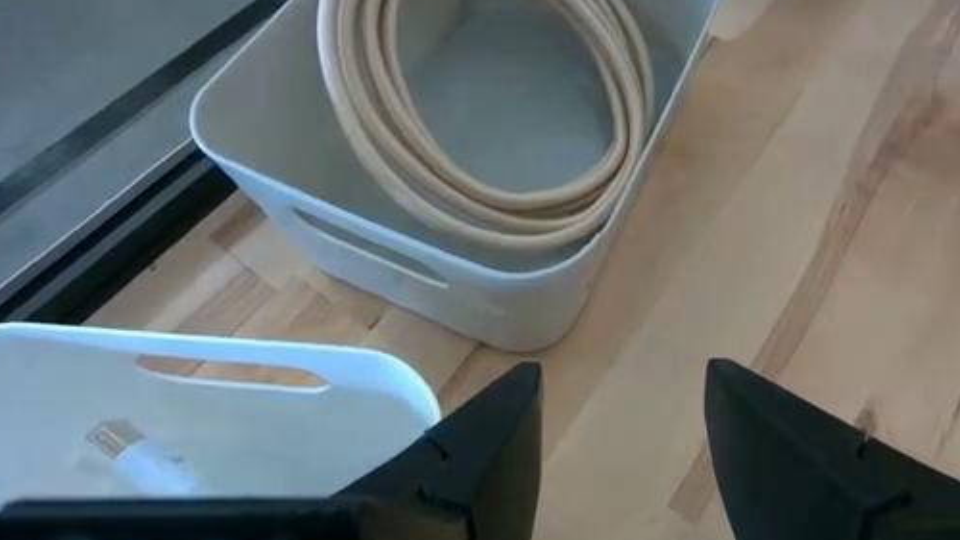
Q1. Determine the left-right offset of the white bin at pixel (177, 394) from the fingertips.
A1. Left 12.8 centimeters

Q2. So is the beige bin at pixel (505, 289) left of the fingers, or right of them?
A2. Left

Q3. From the fingertips, how far forward (along the gripper axis) is the beige bin at pixel (505, 289)?
A3. Approximately 7.4 centimeters

Q4. What's the along-axis gap between the gripper tips and the white bin at pixel (177, 394)?
A4. Approximately 6.6 centimeters

Q5. Up or down from the gripper's aim in the wrist cam: how far to the white bin at pixel (177, 394)?
A5. Down 4.2 centimeters

